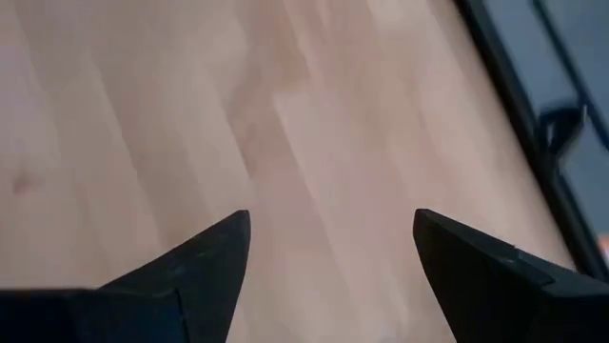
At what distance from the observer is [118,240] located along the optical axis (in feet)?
0.879

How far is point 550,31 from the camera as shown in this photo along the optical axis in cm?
37.7

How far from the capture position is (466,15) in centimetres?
34.8

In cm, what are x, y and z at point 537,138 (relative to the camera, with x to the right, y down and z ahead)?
(25.0, -3.7, 32.9)

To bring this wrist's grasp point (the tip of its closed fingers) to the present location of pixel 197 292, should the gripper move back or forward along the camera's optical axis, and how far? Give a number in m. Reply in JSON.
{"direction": "back", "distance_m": 0.044}

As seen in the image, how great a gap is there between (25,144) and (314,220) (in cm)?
26.4

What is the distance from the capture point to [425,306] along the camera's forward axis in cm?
30.2

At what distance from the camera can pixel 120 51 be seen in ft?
0.952

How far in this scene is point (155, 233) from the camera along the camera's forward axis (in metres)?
0.273

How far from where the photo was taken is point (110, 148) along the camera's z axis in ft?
0.909

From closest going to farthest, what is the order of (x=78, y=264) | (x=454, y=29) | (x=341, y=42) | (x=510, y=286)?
(x=510, y=286) < (x=78, y=264) < (x=341, y=42) < (x=454, y=29)

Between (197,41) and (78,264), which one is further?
(197,41)

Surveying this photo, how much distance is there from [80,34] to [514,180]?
0.463 meters

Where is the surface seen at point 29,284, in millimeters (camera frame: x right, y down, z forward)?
(-227, 92, 253)

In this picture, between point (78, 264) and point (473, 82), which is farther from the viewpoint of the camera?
point (473, 82)

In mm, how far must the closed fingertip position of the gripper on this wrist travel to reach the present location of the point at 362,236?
203

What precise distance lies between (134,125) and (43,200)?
0.098 m

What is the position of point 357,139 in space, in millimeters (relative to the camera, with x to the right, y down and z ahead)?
(54, -34, 315)

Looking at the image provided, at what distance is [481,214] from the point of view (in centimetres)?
32.5

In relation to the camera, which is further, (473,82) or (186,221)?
(473,82)

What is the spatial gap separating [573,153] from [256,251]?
0.354m

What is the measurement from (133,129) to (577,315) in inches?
12.36

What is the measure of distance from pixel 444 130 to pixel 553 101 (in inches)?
5.75

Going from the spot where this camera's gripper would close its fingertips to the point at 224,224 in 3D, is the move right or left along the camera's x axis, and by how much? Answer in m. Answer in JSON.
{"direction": "left", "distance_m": 0.034}

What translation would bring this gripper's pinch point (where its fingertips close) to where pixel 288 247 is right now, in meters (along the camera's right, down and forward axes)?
(-0.025, 0.050, 0.180)

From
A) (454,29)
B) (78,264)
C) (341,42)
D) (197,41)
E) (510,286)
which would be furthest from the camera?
(454,29)

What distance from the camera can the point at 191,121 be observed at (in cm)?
29.2
